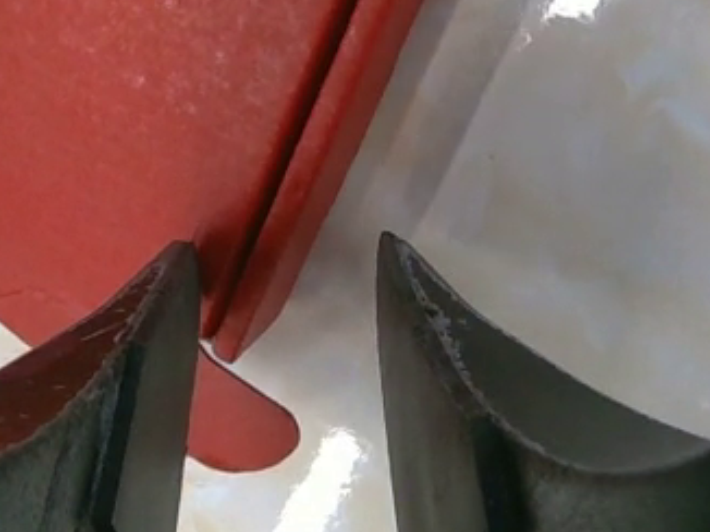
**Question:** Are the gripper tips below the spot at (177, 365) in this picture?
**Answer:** No.

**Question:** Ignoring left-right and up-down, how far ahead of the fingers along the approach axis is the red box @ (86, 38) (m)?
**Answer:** 0.033m.

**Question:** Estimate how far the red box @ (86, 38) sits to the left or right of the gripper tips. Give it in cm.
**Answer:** 3.7cm left.

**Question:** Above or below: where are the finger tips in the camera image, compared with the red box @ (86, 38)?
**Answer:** Below.

